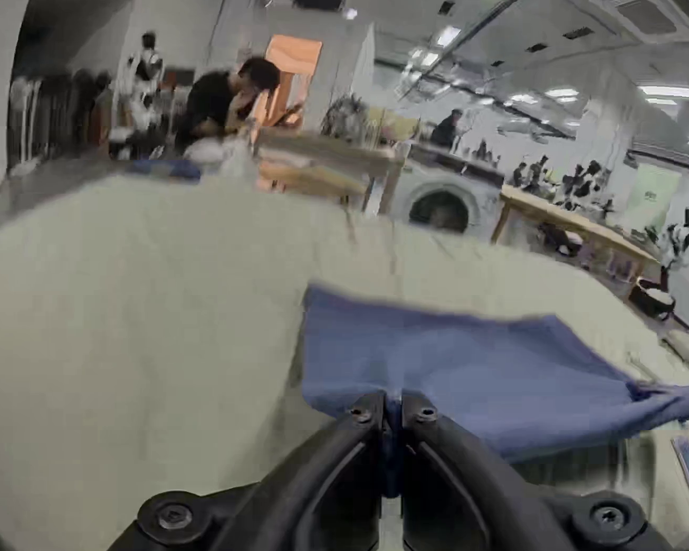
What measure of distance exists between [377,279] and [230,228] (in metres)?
0.351

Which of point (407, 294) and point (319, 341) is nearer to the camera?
point (319, 341)

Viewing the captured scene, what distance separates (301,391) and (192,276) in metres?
0.273

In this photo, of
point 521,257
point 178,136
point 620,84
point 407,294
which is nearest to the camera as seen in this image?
point 407,294

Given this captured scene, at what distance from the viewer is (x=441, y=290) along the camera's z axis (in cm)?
65.5

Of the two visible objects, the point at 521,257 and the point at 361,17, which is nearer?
the point at 521,257

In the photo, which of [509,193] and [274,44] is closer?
[509,193]

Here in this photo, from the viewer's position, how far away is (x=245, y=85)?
4.664 ft

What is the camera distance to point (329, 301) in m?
0.494

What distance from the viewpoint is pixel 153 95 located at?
8.976 ft

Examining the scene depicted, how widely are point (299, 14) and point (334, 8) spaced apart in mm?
747

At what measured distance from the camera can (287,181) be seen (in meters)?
1.721

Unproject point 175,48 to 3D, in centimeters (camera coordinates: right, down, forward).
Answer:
(-320.1, -393.4, 384.4)

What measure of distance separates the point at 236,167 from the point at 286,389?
4.858ft

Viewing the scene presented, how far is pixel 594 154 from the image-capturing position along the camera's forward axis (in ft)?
15.443

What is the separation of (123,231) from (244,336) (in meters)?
0.378

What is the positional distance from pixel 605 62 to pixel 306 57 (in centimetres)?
688.2

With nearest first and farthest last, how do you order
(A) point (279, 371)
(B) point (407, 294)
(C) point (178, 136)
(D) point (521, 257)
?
(A) point (279, 371) → (B) point (407, 294) → (D) point (521, 257) → (C) point (178, 136)

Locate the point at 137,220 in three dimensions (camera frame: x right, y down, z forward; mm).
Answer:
(-461, -114, 566)

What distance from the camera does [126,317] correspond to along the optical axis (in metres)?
0.356

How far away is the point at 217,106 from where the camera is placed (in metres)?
1.458

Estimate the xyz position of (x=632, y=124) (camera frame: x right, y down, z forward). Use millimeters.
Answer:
(6524, -3504, 4076)

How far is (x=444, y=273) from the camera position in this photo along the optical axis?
29.29 inches
